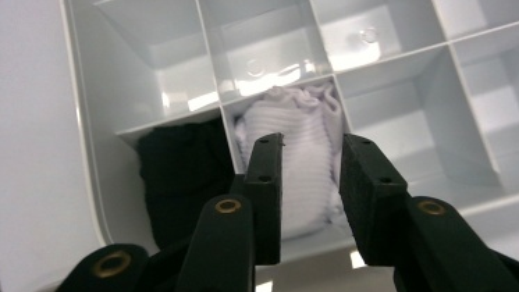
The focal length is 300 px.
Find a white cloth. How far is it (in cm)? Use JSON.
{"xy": [301, 113], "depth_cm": 16.4}
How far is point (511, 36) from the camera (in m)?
0.169
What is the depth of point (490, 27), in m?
0.208
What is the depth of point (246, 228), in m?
0.064
